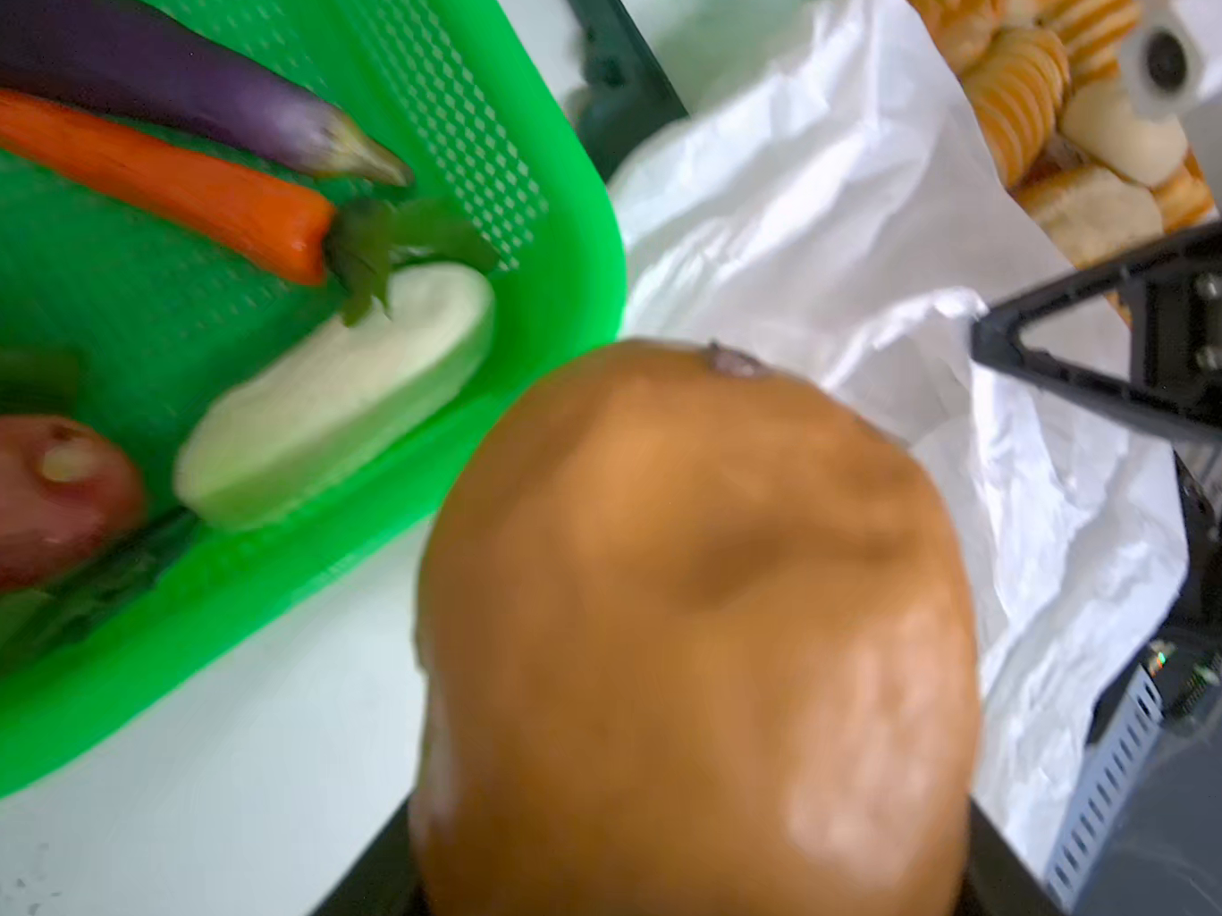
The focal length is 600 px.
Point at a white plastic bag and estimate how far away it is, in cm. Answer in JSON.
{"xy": [826, 230], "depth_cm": 25.2}
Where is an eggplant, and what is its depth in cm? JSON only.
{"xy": [158, 69], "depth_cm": 21.8}
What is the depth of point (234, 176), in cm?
22.7
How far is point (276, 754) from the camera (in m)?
0.240
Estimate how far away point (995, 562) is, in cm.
21.9
